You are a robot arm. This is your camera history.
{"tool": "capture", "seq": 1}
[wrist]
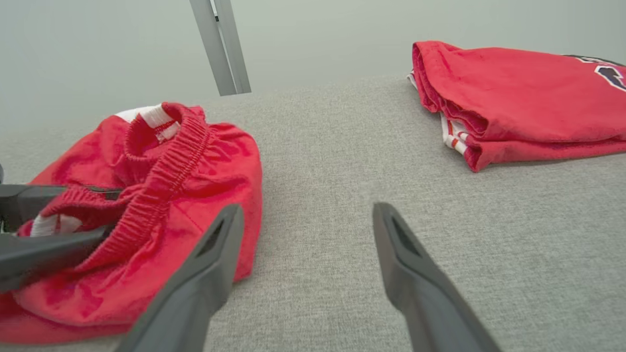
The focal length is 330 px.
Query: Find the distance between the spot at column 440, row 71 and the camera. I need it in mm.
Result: About 318 mm
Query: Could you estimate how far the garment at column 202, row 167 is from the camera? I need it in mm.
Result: About 193 mm
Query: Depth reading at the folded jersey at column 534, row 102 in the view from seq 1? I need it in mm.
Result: About 270 mm
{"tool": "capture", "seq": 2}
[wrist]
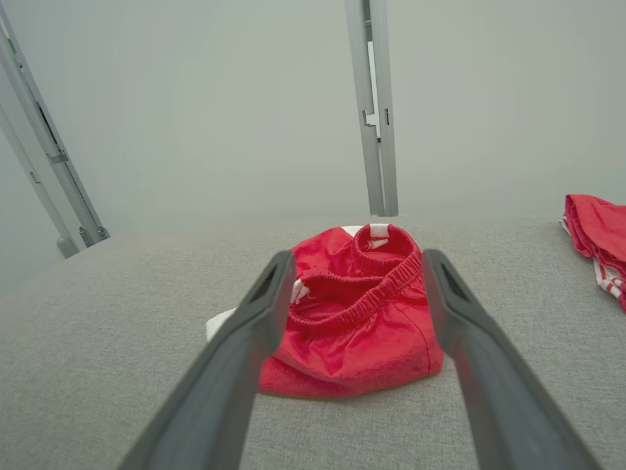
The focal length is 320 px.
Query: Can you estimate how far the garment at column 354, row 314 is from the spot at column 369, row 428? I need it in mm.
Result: About 77 mm
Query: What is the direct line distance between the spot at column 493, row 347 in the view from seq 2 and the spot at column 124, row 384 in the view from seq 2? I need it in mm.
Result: About 327 mm
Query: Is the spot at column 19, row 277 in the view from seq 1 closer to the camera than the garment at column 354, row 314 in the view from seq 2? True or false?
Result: True
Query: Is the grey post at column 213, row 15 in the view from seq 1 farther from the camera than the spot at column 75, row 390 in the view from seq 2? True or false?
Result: True
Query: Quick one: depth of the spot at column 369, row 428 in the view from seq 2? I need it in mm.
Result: About 212 mm
